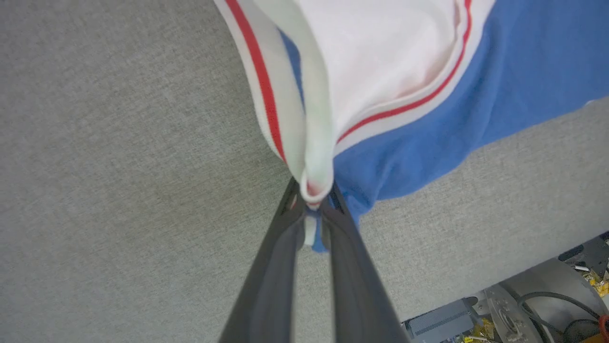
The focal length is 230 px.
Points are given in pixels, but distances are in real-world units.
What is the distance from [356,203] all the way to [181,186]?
0.10m

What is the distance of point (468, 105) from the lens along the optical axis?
11.9cm

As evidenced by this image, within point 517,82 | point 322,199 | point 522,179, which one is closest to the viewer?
point 322,199

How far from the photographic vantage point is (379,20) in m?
0.10

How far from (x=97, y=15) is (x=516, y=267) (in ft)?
1.02

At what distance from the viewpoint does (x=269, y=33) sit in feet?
0.35

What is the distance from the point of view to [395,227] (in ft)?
0.49

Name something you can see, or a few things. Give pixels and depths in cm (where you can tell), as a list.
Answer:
- red-striped white band [266, 95]
- blue T-shirt [499, 85]: 11.9 cm
- grey fabric table [119, 167]: 13.1 cm
- white sleeve [380, 53]: 10.6 cm

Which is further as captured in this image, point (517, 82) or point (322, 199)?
point (517, 82)

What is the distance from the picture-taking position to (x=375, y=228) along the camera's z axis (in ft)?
0.49

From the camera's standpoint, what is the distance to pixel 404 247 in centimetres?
15.6

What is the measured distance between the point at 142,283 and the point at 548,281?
0.51 meters

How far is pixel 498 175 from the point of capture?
0.14 meters

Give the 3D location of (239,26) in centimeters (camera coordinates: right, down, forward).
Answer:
(-2.9, -6.4, 10.8)

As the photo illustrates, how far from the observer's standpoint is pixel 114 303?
165mm

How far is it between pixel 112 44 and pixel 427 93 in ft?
0.52

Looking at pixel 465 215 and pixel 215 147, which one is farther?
pixel 465 215

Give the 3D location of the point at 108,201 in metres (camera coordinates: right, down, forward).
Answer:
(-0.117, 0.023, 0.138)
